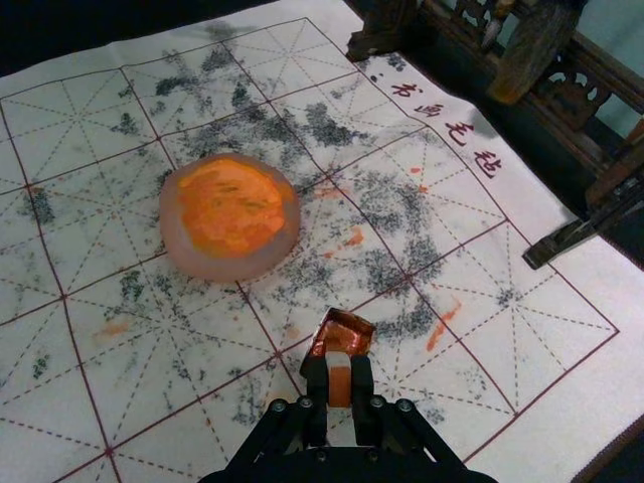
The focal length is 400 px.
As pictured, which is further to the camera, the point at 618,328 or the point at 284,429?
the point at 618,328

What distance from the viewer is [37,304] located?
0.24 metres

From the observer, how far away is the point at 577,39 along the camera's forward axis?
24.0 centimetres

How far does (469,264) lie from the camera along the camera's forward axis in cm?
27.1

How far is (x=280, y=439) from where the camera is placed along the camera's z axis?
11.7 centimetres

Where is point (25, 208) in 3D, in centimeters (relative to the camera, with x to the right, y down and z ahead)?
(-20.5, -2.3, 27.4)

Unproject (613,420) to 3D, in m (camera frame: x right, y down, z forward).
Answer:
(0.169, 0.103, 0.226)

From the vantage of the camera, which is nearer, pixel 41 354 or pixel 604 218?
pixel 41 354

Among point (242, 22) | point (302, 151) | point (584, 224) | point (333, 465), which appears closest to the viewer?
point (333, 465)

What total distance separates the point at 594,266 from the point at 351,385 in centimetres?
22.8

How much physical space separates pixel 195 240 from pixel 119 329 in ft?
0.23

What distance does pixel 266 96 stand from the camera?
0.35m

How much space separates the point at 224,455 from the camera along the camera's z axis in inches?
8.04

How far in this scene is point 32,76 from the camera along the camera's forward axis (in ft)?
1.11

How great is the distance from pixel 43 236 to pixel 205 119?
15.0 centimetres

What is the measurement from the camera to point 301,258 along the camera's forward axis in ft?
0.87

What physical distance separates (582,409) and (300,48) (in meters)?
0.37

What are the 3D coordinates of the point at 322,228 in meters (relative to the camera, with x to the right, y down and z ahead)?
(0.002, -0.009, 0.277)

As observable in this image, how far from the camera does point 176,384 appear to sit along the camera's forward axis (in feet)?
0.72

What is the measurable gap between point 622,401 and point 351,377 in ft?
0.63

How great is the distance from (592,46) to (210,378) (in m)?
0.30

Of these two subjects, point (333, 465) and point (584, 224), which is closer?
point (333, 465)

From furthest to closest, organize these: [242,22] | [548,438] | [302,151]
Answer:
[242,22]
[302,151]
[548,438]
